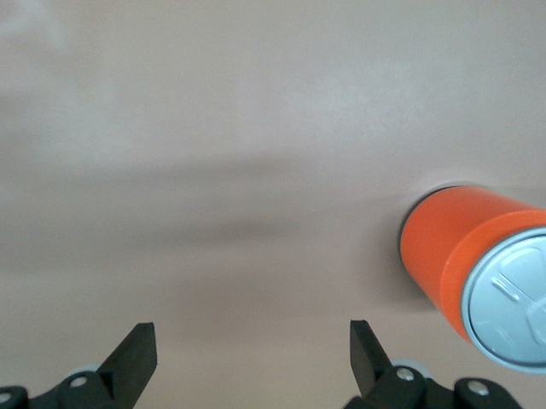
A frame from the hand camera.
1. What's the approach distance from the fingertips to the grey lid?
165 millimeters
2. Is the grey lid right of the gripper or left of it?
Right
